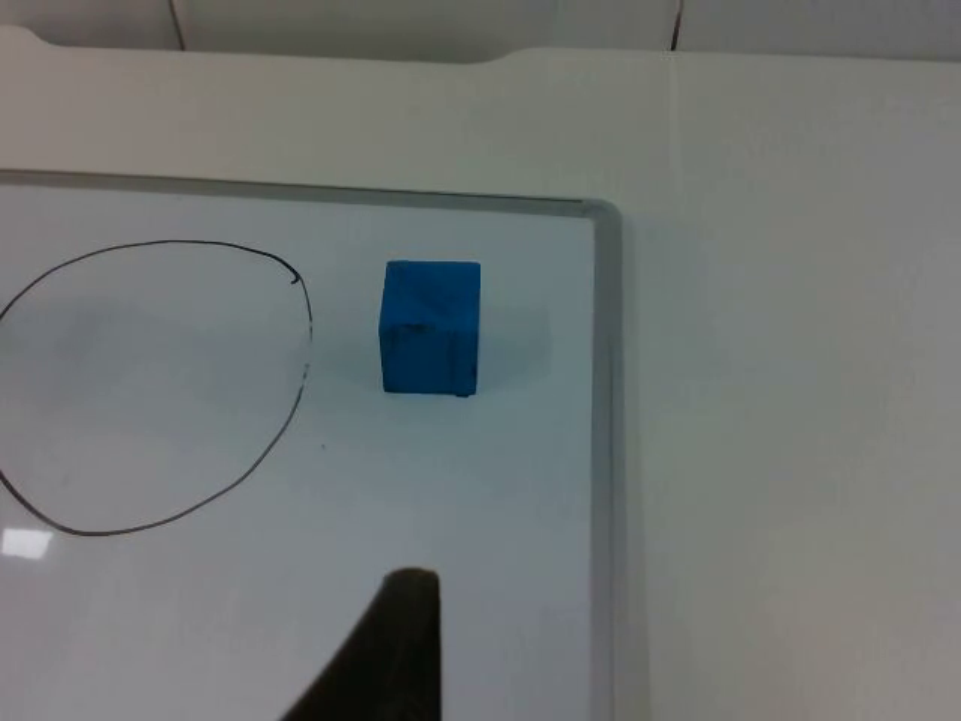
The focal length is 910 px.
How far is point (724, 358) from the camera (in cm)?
50.0
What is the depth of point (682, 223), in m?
0.574
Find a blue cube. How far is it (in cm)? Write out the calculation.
Pixel: (431, 329)
Endpoints: (427, 393), (430, 261)
Span in pixels = √((430 − 427)² + (393 − 261)²) = 132 px
Actual span ≈ 6.9 cm
Depth = focal length × actual span ÷ span in pixels = 910 × 6.9 ÷ 132 = 47.6 cm
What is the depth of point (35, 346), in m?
0.511
